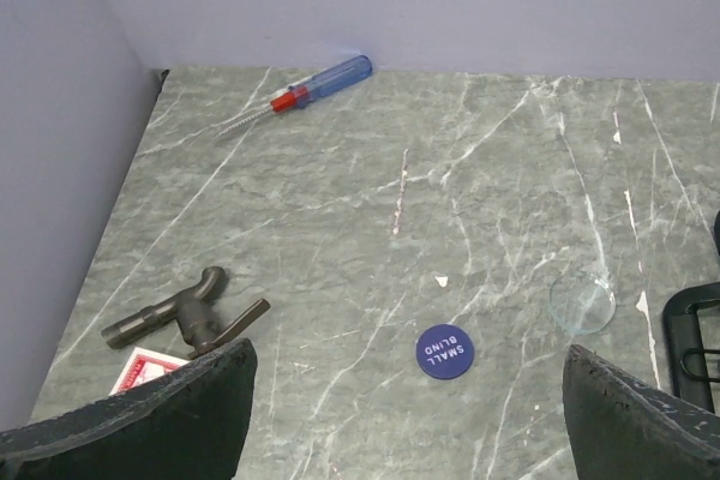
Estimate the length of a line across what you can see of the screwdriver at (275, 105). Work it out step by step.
Actual size ≈ 18.2 cm
Opposite edges: (218, 132), (370, 63)
Size in the image = √((370 − 218)² + (132 − 63)²) = 167 px
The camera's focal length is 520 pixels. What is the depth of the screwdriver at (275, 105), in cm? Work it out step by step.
Distance from the camera = focal length × actual size ÷ size in the image = 520 × 18.2 ÷ 167 = 56.7 cm
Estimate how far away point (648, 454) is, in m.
0.09
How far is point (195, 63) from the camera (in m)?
0.60
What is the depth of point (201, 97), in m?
0.57
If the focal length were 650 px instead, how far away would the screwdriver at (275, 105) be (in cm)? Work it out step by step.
Distance from the camera = focal length × actual size ÷ size in the image = 650 × 18.2 ÷ 167 = 70.8 cm
